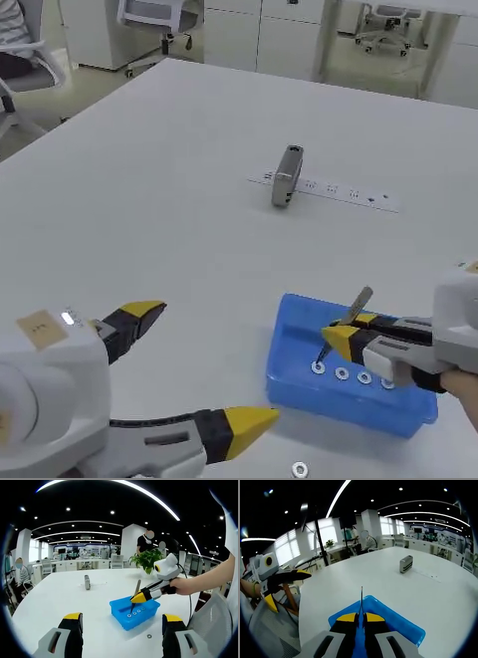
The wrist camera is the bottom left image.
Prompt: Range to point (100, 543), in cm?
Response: 491.3 centimetres

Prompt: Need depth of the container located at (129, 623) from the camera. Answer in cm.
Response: 19.0 centimetres

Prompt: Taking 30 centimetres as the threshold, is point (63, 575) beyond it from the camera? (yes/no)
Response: yes

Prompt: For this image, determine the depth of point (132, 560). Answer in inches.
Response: 32.0 inches

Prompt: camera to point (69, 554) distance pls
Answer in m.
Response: 4.135 metres

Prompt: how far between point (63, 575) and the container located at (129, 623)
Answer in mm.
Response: 847 millimetres

